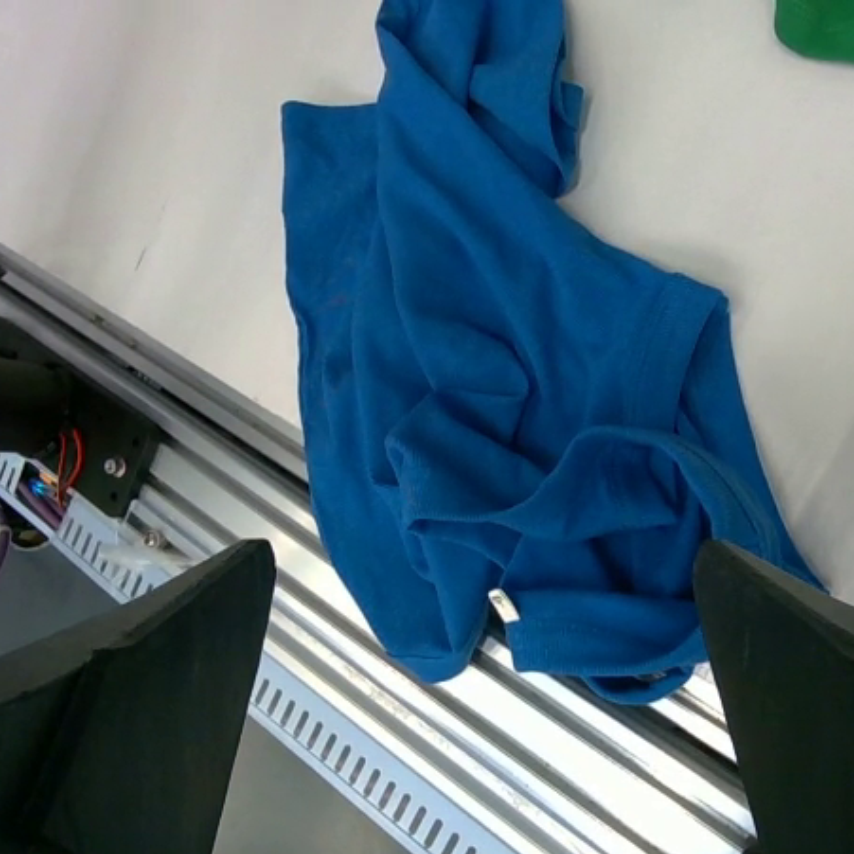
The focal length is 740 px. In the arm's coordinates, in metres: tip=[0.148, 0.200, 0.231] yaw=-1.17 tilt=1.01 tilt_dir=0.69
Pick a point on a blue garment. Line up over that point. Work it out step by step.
Blue garment: at (527, 421)
Spot straight below the gripper: (676, 538)
Error right in the image ~ -0.072 m
Error up in the image ~ 0.058 m
Image right, in the arm's axes = (cos(yaw), sin(yaw)) = (cos(-1.17), sin(-1.17)) = (0.390, -0.921)
Image up, in the arm's axes = (-sin(yaw), cos(yaw)) = (0.921, 0.390)
Move = error right * image right + error up * image up = -0.072 * (0.390, -0.921) + 0.058 * (0.921, 0.390) = (0.025, 0.089) m
Target = tip + move = (0.148, 0.200) + (0.025, 0.089) = (0.173, 0.289) m
Distance to move = sqrt(0.025**2 + 0.089**2) = 0.092 m
Lined up to begin with (within 0.02 m)? 0.092 >= 0.02, so no
